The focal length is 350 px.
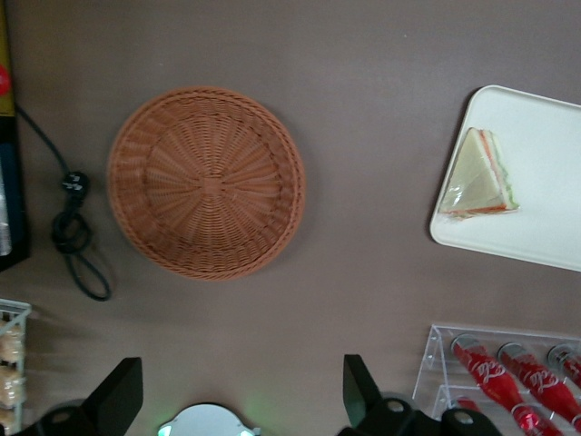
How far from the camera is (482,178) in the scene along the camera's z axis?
587 mm

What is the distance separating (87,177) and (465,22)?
632 millimetres

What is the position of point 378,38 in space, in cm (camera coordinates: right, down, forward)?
(12.8, -27.8, 52.9)

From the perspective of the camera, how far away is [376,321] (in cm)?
64.5

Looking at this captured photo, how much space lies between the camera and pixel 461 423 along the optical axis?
0.10 meters

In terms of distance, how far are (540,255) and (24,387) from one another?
968mm

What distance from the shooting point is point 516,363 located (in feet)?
2.06

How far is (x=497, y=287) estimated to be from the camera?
0.64 m

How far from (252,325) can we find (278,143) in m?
0.33

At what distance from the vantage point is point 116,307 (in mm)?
615

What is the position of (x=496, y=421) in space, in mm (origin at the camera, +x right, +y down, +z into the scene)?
(411, 403, 708)

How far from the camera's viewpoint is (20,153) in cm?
54.2

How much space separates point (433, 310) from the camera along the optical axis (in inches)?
25.40

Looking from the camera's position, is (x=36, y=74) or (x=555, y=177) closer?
(x=36, y=74)

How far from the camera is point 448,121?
56.4 cm

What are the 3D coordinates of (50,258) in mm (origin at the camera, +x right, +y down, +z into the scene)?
(-408, 60, 588)

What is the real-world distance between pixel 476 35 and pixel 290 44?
0.28m

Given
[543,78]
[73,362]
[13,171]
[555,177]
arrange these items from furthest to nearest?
1. [73,362]
2. [555,177]
3. [543,78]
4. [13,171]

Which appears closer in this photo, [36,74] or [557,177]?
[36,74]

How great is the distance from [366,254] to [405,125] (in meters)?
0.22

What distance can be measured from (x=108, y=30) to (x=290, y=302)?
20.10 inches

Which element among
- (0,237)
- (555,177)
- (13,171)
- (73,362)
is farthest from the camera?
(73,362)

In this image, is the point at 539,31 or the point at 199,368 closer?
the point at 539,31
